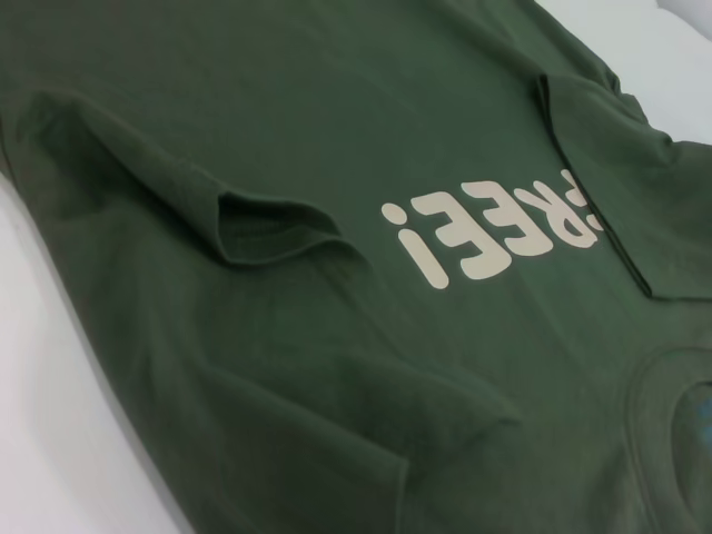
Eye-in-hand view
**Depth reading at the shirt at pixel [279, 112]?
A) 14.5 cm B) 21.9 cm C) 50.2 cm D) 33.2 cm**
D) 33.2 cm

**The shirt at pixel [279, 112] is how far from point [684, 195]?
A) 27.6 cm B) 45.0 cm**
A) 27.6 cm

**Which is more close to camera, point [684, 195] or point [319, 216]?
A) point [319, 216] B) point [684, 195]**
A) point [319, 216]

